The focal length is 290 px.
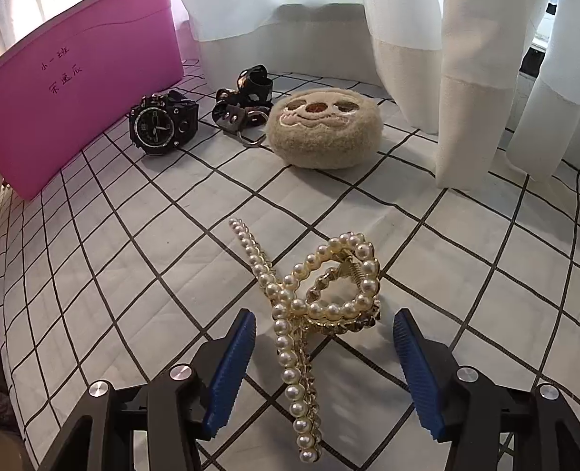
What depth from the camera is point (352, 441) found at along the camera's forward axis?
9.0 centimetres

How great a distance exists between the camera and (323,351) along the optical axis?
11.6 cm

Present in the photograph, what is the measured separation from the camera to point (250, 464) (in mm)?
90

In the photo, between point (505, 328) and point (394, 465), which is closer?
point (394, 465)

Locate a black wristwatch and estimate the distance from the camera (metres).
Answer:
(161, 125), 0.223 metres

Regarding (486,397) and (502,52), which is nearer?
(486,397)

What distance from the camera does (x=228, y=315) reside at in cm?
13.4

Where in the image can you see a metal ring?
(242, 100)

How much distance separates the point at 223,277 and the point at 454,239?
0.123 m

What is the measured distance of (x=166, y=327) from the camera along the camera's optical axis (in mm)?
135

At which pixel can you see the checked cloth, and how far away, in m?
[490,285], 0.117 m

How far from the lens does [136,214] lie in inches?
7.68

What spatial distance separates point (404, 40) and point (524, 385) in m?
0.213

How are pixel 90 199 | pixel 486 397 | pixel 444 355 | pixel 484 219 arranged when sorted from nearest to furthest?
1. pixel 486 397
2. pixel 444 355
3. pixel 484 219
4. pixel 90 199

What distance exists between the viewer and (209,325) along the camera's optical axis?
132 millimetres

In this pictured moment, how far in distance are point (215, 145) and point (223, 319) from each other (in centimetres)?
15.3

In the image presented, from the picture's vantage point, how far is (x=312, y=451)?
79 millimetres

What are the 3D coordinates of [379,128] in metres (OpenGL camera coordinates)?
(0.051, 0.063, -0.157)

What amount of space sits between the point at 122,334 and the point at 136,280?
0.112 feet

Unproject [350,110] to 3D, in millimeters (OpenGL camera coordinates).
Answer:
(34, 75, -160)
